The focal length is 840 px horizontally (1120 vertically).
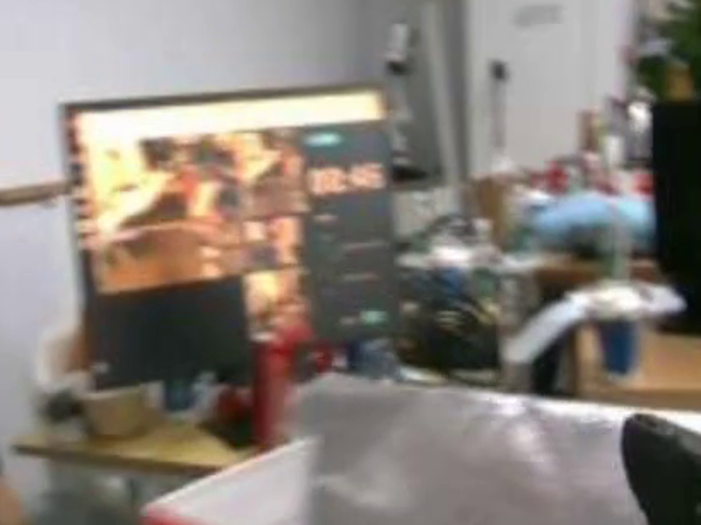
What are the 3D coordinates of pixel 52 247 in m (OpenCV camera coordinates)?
(-1.177, -0.052, 3.183)

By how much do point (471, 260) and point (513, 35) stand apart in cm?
375.3

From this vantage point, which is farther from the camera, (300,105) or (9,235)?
(9,235)

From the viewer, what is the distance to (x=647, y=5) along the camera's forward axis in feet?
18.309

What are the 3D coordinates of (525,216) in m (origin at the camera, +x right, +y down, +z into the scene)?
(0.571, -0.105, 2.985)

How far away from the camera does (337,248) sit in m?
1.573

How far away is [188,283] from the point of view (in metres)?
1.439

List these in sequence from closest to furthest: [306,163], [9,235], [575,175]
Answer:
[306,163]
[9,235]
[575,175]

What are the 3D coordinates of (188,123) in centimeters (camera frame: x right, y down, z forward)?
(-28.4, -18.0, 146.0)

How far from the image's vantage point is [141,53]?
12.856ft

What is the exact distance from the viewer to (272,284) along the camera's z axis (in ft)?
4.957

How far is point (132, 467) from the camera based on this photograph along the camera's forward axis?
1.427 metres

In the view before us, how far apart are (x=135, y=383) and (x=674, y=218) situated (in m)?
1.130

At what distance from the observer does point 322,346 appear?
60.88 inches

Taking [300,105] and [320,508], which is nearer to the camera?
[320,508]

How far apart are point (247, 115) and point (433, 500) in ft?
3.709

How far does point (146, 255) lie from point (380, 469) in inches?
40.32

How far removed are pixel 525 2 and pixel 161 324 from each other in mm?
4661

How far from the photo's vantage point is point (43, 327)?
3.126 metres

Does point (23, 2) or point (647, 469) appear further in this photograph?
point (23, 2)

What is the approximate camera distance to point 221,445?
1.448m

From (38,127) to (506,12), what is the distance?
11.107 feet

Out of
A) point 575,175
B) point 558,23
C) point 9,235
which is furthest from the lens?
point 558,23
